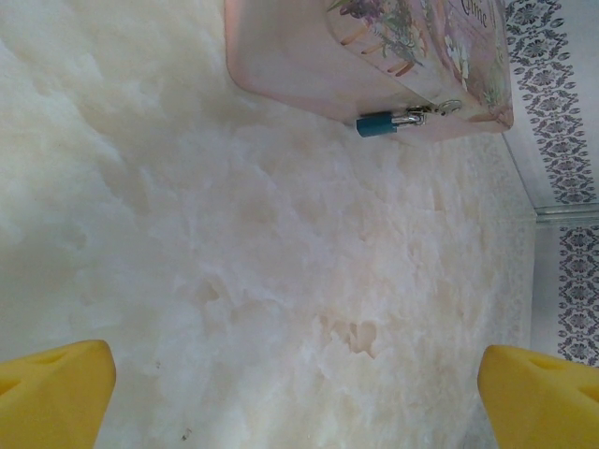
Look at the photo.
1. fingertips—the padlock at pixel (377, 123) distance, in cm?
About 20.6 centimetres.
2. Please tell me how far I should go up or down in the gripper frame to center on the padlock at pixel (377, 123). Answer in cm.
Up 2.4 centimetres.
